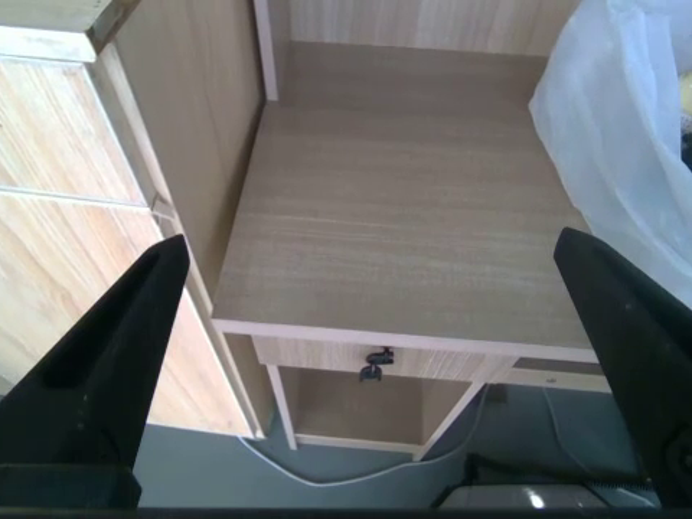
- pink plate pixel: No pink plate visible
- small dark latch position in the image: (371,369)
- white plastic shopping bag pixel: (614,159)
